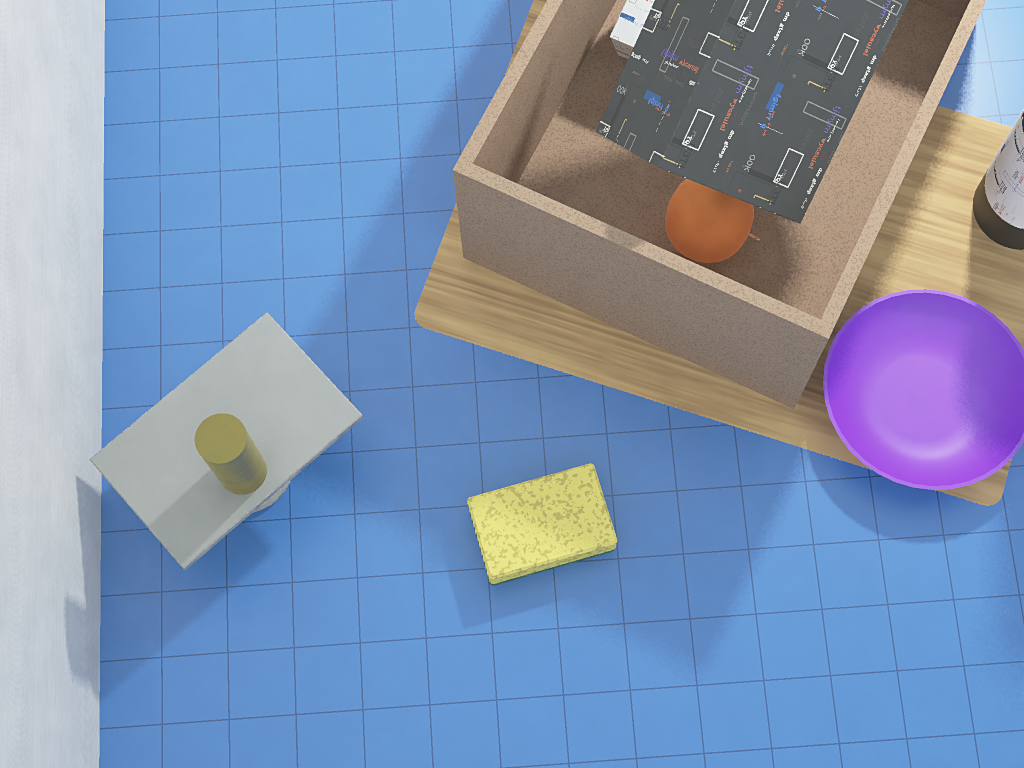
Does the bowl at <927, 389> appear closer to the camera than the cylinder at <231, 453> in this picture? Yes or no?
=> no
Does pixel <529, 174> appear closer to the camera than pixel <772, 306> in this picture? Yes or no?
=> no
How much distance separates the camera from the sponge at <542, 524> (centimetres)?
=> 127cm
